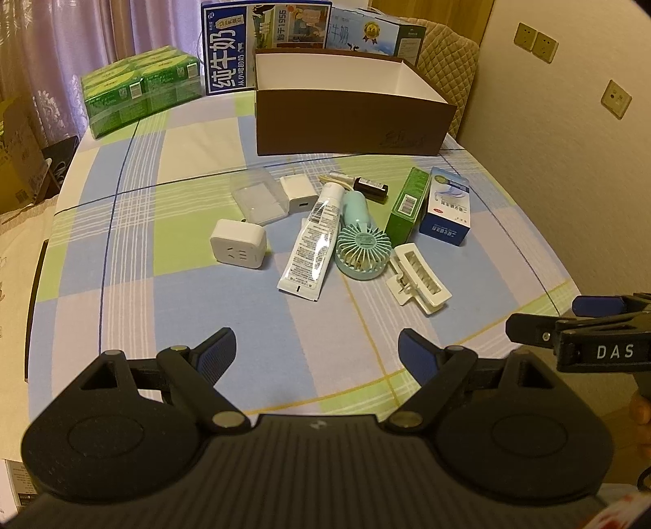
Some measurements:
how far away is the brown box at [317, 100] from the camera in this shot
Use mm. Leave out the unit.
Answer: 395
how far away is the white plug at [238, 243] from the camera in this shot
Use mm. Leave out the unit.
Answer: 316
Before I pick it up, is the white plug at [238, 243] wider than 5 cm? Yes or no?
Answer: Yes
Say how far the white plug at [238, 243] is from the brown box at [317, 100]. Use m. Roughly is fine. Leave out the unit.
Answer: 0.24
